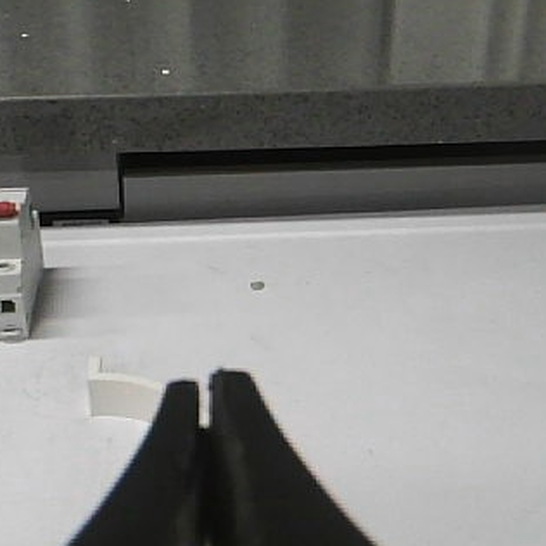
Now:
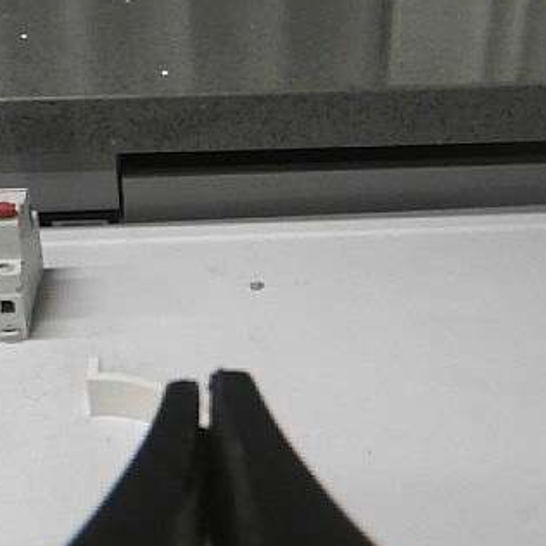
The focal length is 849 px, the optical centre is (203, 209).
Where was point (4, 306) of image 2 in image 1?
[4, 306]
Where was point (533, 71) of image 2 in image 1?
[534, 70]
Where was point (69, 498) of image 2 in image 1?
[70, 498]
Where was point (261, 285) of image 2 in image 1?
[262, 285]
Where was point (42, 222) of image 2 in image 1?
[42, 221]
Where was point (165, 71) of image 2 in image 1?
[165, 70]
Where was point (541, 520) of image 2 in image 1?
[544, 521]
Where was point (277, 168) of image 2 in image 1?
[278, 167]
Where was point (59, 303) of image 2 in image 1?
[60, 303]
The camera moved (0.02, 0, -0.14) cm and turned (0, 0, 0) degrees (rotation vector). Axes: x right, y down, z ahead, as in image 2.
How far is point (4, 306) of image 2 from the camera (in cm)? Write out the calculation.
Same point in image 1: (4, 306)
Lens distortion: small
Without the rotation = (4, 306) rotated by (0, 0, 0) degrees = (4, 306)
Shift in x = 4 - 4 = 0 px, too small to triangulate
Depth by eye ~ 46.0 cm
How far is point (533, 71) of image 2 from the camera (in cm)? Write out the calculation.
Same point in image 1: (534, 70)
Lens distortion: small
Without the rotation = (534, 70) rotated by (0, 0, 0) degrees = (534, 70)
Shift in x = 534 - 533 = 1 px, too small to triangulate
Depth by eye ~ 57.3 cm
